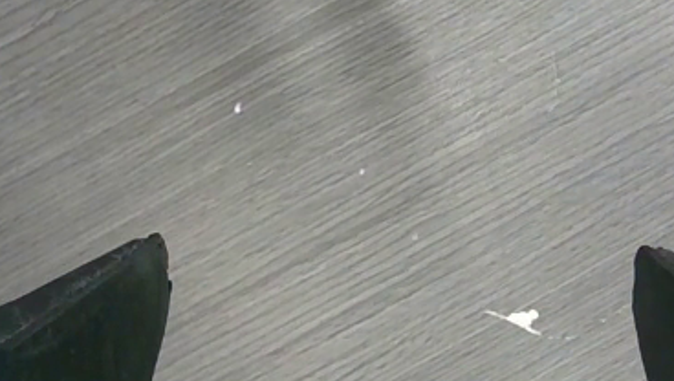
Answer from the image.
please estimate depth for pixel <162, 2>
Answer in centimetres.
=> 24.7 centimetres
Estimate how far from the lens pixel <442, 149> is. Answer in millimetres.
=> 267 millimetres
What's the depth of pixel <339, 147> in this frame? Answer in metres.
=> 0.264 metres
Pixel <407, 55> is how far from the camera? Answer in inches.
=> 10.1 inches
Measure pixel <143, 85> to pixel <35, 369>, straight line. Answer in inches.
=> 6.5 inches
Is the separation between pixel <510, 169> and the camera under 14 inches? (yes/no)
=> yes
